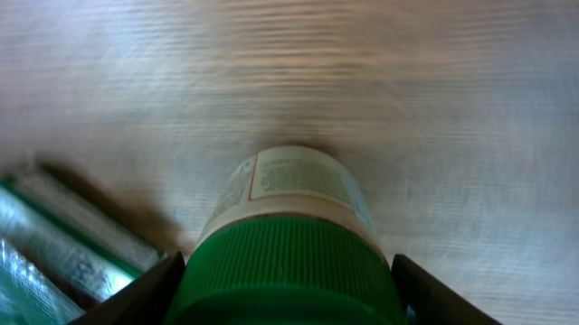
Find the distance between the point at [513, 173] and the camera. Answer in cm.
14.1 cm
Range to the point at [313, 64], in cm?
13.3 cm
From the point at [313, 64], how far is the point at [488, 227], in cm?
12.3 cm
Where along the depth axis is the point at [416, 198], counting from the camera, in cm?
15.0 cm
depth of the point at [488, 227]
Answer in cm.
15.2 cm
